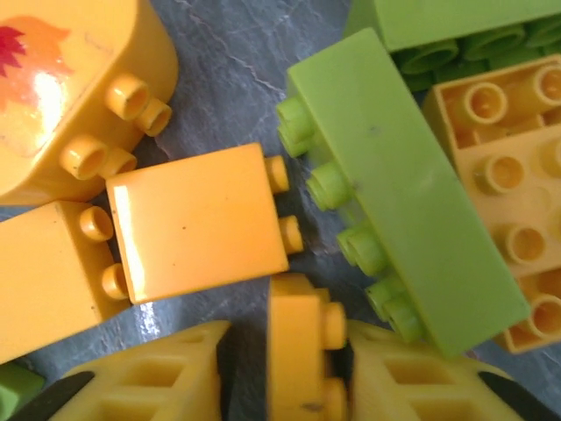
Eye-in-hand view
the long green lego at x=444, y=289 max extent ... 64 millimetres
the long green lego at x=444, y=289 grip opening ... 26 millimetres
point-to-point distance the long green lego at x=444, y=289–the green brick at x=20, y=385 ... 106 millimetres
